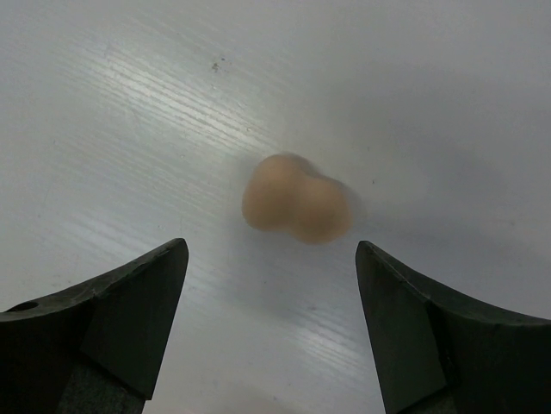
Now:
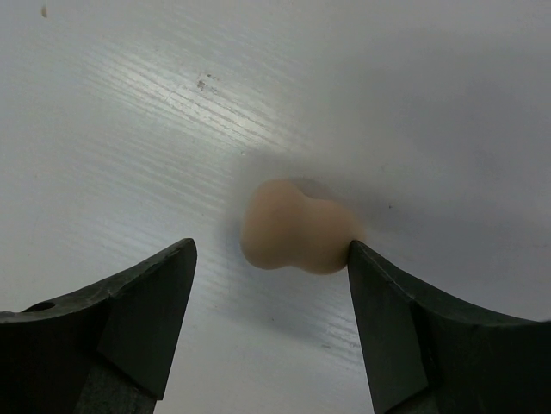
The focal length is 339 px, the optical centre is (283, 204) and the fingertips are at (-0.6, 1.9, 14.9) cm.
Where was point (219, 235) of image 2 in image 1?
[216, 229]
